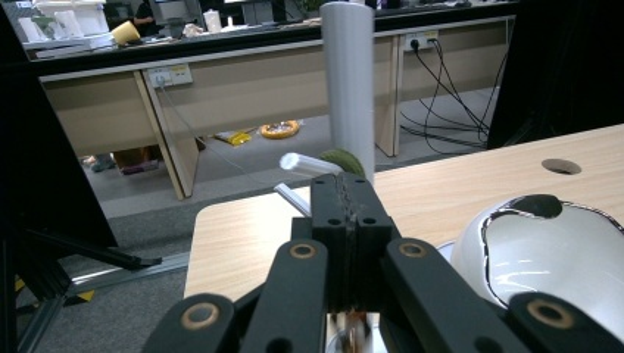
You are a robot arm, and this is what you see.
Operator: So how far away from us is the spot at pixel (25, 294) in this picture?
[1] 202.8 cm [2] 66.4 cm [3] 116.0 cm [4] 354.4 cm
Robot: 3
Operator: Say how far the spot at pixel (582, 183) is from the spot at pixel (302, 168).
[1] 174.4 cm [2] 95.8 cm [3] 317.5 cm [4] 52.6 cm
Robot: 4
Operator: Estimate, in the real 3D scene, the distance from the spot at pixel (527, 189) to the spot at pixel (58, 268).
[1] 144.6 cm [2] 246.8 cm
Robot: 1
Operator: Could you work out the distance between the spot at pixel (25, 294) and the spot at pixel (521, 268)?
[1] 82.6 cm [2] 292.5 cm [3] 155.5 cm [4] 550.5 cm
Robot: 3
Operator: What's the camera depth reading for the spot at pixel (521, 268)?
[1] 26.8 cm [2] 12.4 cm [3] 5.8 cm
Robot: 1
